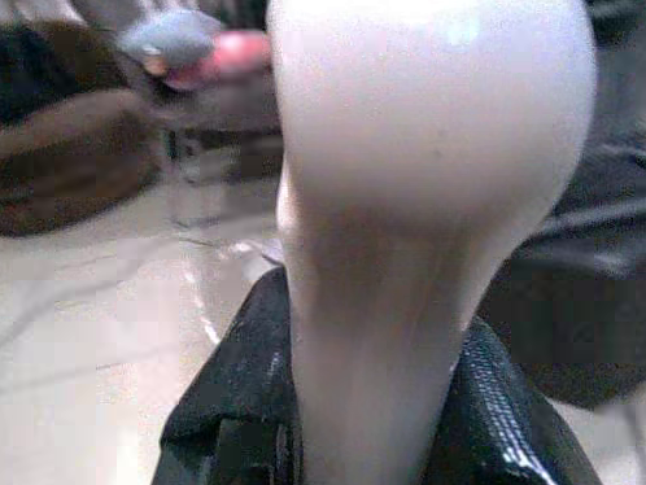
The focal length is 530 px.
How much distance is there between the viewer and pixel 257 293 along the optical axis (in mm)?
75

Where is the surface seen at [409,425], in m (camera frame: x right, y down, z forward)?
(0.010, 0.022, 0.062)

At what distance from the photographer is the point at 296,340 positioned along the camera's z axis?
6.3 cm

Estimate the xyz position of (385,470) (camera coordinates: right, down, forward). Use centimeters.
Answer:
(0.8, 2.8, 6.6)

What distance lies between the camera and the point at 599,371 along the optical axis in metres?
0.829

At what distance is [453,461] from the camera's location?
62 millimetres

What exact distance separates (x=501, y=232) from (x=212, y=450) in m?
0.039

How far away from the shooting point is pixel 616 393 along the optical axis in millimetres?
859

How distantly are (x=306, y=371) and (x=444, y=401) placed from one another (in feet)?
0.057

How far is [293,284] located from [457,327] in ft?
0.060

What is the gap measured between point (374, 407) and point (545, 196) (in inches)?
1.18

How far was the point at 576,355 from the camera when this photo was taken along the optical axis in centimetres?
83.4

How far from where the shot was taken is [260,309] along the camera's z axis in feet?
0.236

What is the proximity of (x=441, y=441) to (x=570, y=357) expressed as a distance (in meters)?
0.875

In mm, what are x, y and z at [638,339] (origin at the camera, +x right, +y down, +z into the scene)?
(484, 148, 817)

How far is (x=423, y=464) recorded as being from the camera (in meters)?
0.069

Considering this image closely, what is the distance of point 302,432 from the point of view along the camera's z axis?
2.58 inches
